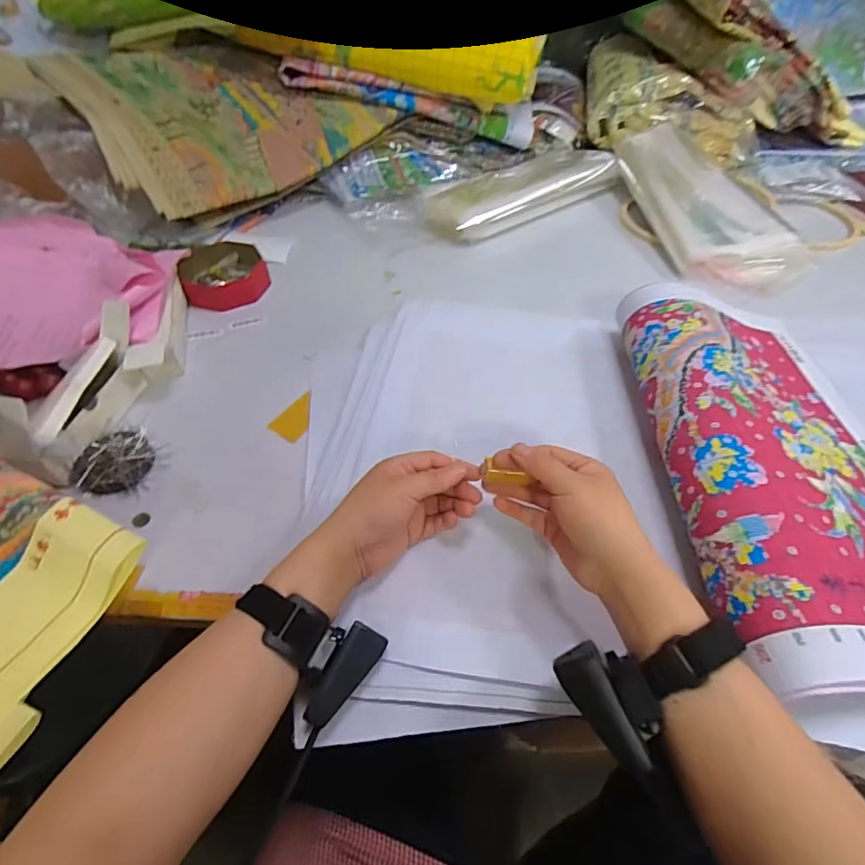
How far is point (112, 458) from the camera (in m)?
0.483
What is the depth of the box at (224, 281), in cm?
68.6
